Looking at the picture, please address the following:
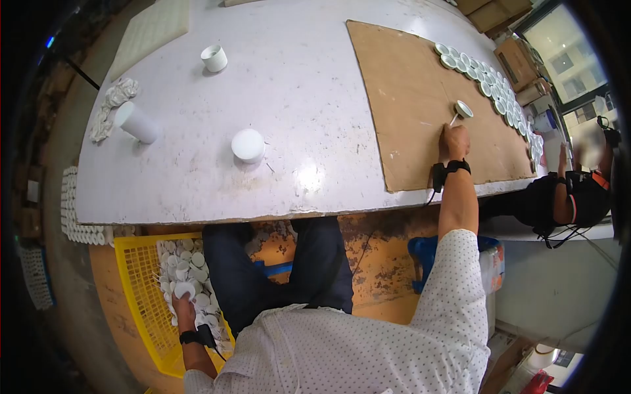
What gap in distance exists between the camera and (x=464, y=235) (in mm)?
257

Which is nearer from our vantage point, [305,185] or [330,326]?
[330,326]

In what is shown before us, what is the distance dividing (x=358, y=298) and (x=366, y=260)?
0.848ft

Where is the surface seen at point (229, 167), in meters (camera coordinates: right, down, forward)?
(-0.191, -0.056, 0.396)

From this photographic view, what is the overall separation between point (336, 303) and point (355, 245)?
29.24 inches

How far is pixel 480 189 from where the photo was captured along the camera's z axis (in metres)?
0.496

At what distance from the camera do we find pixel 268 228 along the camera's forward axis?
1102 mm

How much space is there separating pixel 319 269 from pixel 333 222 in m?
0.139

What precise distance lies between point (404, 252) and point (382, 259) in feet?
0.556

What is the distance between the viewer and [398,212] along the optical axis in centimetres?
123.2

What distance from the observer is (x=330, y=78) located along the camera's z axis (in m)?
0.462

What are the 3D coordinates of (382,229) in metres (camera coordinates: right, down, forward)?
(0.388, 0.219, 1.200)

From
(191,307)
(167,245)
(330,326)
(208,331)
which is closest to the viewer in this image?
(330,326)

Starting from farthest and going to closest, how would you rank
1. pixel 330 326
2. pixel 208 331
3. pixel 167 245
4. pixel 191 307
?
pixel 167 245
pixel 191 307
pixel 208 331
pixel 330 326

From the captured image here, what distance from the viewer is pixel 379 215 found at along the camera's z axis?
1.194m

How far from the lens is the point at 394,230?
1227 millimetres

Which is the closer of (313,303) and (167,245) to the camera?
(313,303)

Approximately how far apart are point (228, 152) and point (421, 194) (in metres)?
0.463

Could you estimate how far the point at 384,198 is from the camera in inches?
17.16

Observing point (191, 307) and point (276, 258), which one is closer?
point (191, 307)

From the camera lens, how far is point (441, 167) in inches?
16.76

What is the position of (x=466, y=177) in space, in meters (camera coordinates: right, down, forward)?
(0.305, -0.034, 0.340)

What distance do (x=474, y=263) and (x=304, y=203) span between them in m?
0.332
